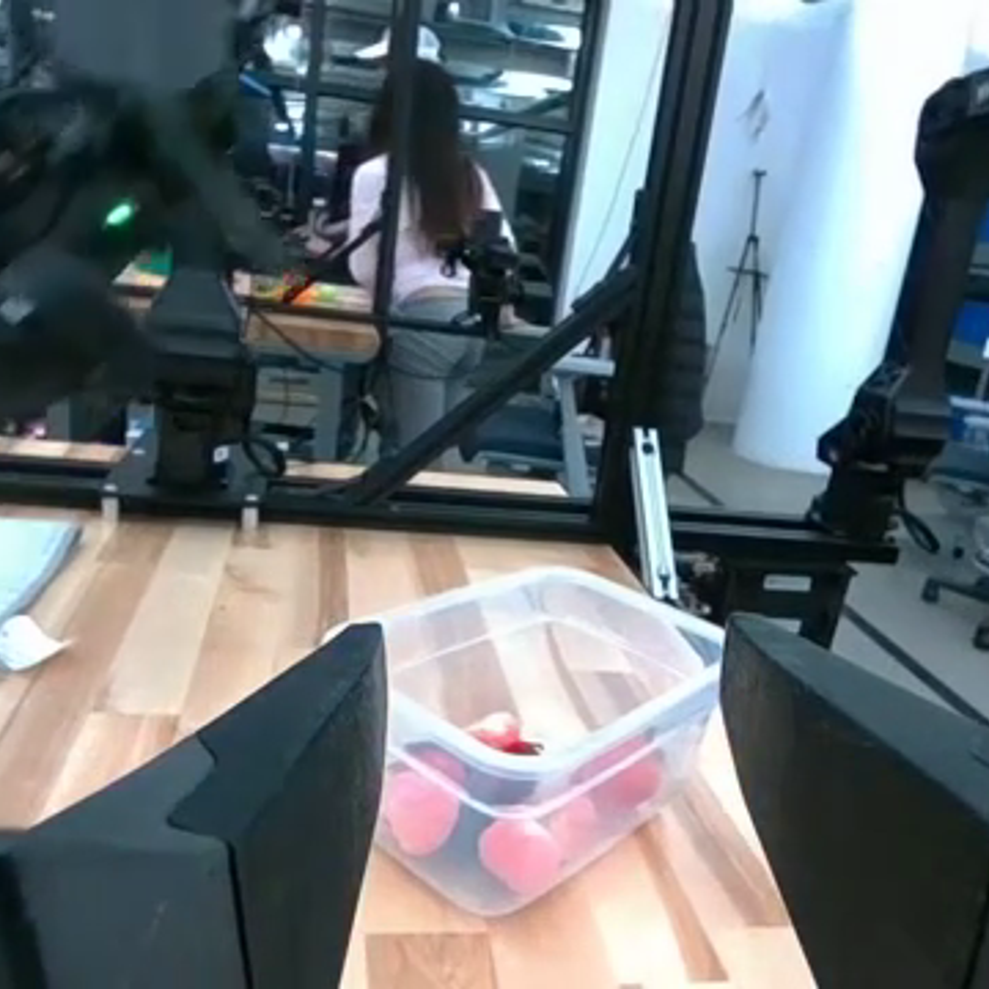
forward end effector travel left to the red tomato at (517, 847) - 16.6 cm
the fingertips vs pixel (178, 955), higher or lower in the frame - higher
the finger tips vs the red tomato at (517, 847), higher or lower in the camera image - higher
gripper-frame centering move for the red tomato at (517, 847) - 0.7 cm right / 17.4 cm down
